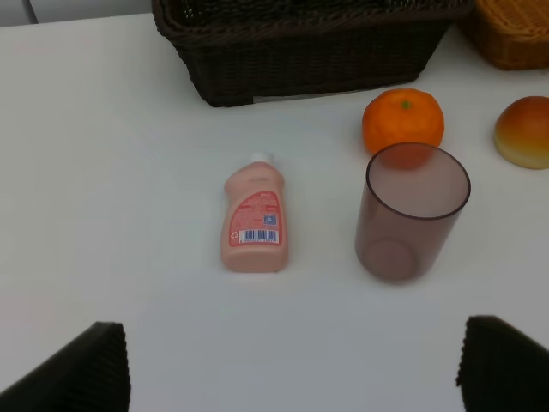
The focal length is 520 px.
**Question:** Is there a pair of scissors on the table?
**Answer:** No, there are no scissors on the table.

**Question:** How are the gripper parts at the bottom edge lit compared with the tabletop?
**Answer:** Much darker, nearly black

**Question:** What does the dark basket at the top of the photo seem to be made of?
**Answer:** Woven wicker or rattan-like material

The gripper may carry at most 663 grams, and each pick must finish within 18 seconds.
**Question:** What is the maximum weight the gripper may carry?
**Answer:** 663 grams

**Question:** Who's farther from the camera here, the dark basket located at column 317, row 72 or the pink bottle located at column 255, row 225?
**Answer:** the dark basket

